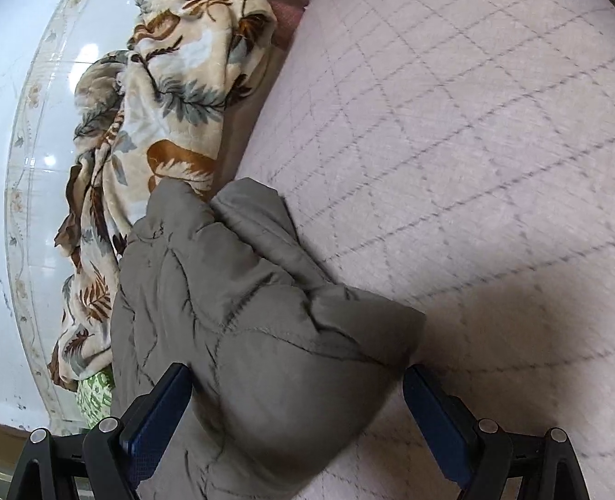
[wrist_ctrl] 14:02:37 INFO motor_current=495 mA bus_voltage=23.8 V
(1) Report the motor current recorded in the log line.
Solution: The motor current recorded is 495 mA.
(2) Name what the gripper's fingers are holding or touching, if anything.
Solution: Grey quilted fabric
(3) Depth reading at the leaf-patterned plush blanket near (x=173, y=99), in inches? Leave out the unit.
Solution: 12.3
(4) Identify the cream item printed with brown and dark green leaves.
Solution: It is a soft, crumpled blanket or throw.
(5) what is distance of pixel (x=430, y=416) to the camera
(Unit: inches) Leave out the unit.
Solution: 3.0
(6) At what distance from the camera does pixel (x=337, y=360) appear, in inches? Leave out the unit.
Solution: 3.9
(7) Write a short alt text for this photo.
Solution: A gripper reaches toward a crumpled grey quilted fabric item on a bed, with a patterned blanket lying behind it.
